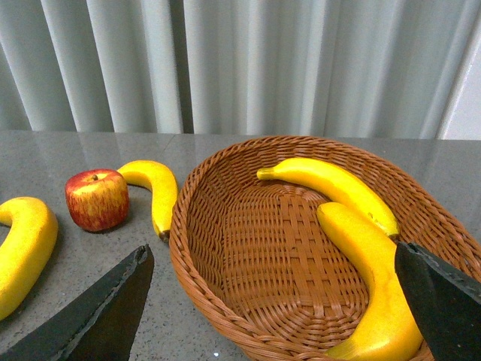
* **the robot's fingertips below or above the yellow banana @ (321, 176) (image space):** Below
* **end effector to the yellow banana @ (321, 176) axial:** 26.7 centimetres
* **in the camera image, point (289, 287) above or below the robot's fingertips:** Below
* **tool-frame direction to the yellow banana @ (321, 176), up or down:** Down
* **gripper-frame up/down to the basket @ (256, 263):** Down by 14.7 centimetres
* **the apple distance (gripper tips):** 28.7 centimetres
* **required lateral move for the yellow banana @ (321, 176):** Right
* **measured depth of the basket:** 29.6 centimetres
